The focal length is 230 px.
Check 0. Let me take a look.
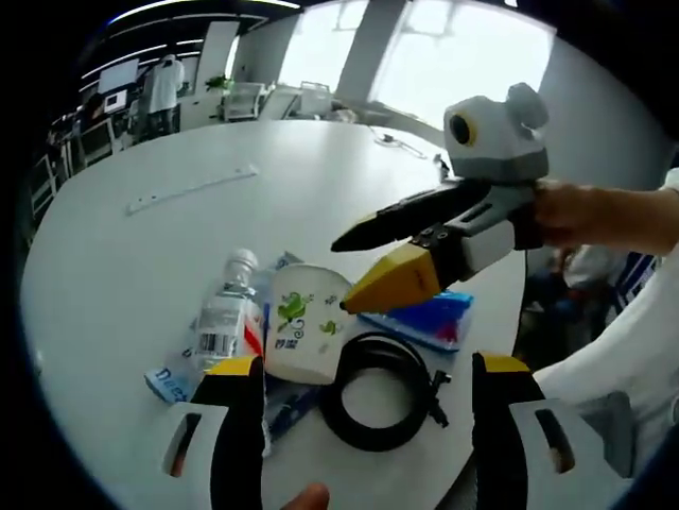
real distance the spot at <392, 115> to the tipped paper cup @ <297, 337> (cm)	263.5
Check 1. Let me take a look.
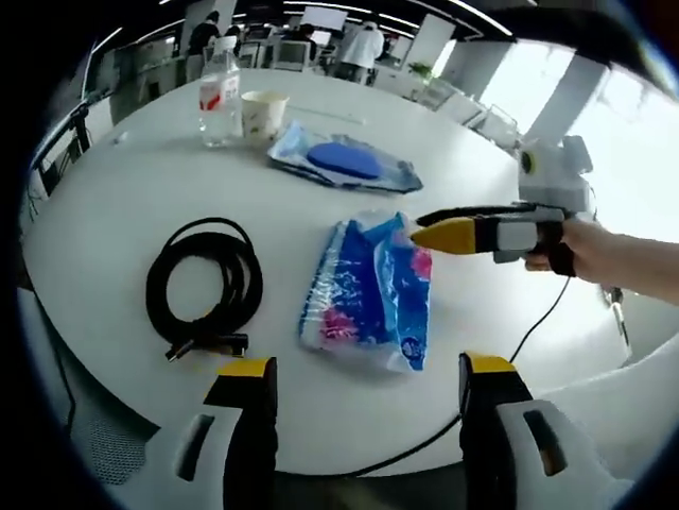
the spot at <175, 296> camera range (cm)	13.8
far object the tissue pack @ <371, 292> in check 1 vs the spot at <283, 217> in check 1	spot at <283, 217> in check 1
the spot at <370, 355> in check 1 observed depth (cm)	15.2
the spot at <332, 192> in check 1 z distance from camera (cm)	26.5
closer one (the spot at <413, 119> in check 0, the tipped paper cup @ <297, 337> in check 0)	tipped paper cup @ <297, 337> in check 0
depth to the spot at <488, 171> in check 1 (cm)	55.2
